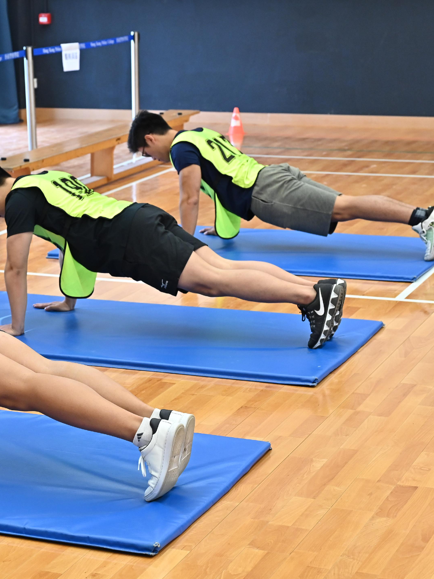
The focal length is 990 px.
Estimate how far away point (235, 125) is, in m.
9.219
